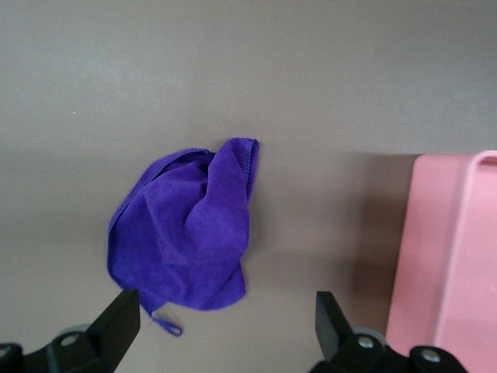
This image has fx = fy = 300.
To reach the cloth at [178, 229], the pink bin at [444, 299] would have to move horizontally in the image, toward the left.
Considering only the image's vertical axis, the way the pink bin at [444, 299] lies from the cloth at [178, 229] is down.
